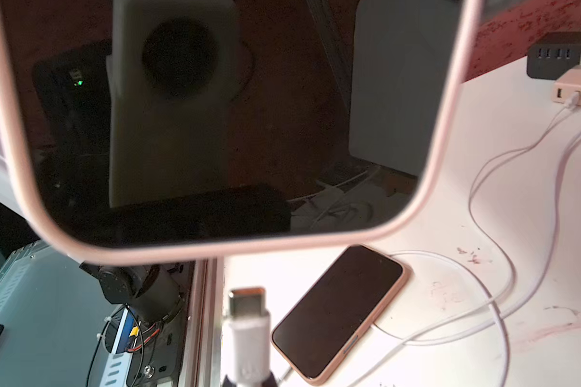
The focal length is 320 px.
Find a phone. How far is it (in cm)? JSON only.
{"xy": [339, 308], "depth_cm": 33.5}
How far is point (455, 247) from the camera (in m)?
0.339
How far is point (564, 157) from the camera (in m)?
0.358
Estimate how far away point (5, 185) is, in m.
0.305
